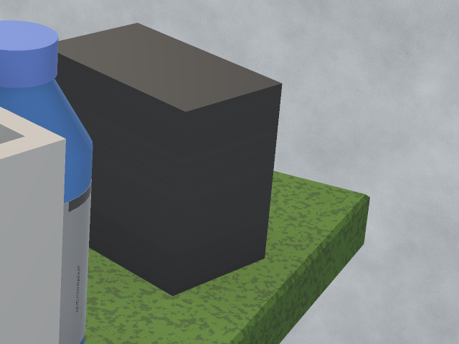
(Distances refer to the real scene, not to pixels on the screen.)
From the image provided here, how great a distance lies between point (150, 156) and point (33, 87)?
0.349ft

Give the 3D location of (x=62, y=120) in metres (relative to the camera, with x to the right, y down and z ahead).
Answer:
(-0.056, -0.017, 0.485)

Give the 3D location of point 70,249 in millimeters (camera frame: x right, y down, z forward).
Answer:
(-55, 26, 497)

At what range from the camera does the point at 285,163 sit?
1.041m

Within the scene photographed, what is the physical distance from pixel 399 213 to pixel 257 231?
41.7 cm

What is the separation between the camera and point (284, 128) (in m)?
1.031

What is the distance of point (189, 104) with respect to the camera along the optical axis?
563 millimetres

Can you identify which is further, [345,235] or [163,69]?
[345,235]

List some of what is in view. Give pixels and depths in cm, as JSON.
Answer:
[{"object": "block", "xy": [173, 153], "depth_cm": 56.6}]

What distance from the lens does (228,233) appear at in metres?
0.601

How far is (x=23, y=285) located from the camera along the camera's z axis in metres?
0.434

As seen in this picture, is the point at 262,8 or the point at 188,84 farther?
the point at 262,8

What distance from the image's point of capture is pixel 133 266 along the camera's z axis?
603 millimetres

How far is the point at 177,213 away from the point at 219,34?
18.38 inches

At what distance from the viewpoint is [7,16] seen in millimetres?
1096

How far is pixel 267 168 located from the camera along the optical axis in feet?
1.982

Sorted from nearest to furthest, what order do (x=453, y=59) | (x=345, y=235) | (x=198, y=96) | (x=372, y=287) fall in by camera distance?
(x=198, y=96), (x=345, y=235), (x=453, y=59), (x=372, y=287)

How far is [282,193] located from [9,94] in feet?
0.775
